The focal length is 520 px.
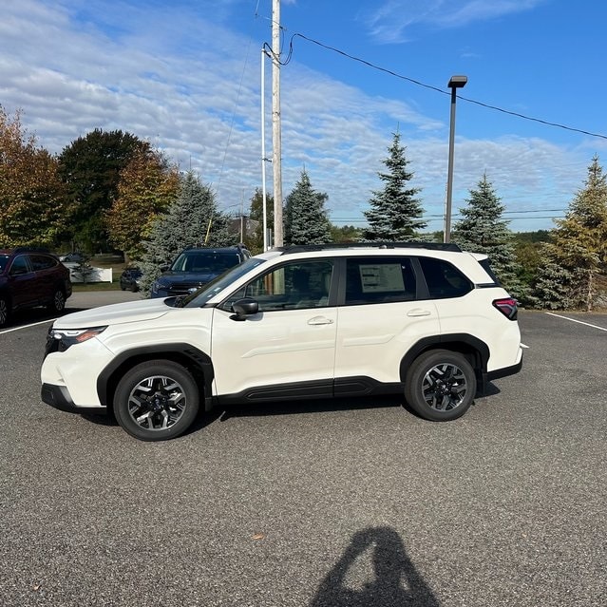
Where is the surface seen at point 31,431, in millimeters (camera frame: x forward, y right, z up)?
(4880, -2552, -1204)

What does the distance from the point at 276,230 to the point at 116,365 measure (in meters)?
8.89

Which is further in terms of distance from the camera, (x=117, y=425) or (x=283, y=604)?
(x=117, y=425)

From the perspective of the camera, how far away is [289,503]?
11.6 ft

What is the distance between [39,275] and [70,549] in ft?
36.8

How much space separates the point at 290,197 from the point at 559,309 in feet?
50.4

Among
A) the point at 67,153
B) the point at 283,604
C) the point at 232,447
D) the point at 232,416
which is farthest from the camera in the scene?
the point at 67,153

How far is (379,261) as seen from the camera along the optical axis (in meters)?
5.19

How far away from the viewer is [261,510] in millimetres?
3435

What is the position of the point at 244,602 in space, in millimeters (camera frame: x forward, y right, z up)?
(2542, -288, -1465)

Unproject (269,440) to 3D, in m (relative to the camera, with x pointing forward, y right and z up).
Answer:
(4.67, -0.31, -1.23)

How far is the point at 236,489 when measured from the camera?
373 centimetres

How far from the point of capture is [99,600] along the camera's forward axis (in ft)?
8.40

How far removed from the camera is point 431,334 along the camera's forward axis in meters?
5.06

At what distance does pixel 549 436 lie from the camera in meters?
4.78

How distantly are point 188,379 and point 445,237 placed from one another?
10448mm

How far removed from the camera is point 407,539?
3.10 meters

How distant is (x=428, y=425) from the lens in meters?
5.09

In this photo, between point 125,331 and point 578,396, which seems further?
point 578,396

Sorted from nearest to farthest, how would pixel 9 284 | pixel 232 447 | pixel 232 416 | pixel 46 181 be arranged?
1. pixel 232 447
2. pixel 232 416
3. pixel 9 284
4. pixel 46 181

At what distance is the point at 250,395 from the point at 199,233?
58.9 feet

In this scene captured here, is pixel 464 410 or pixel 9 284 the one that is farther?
pixel 9 284

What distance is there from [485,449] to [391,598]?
2.22m
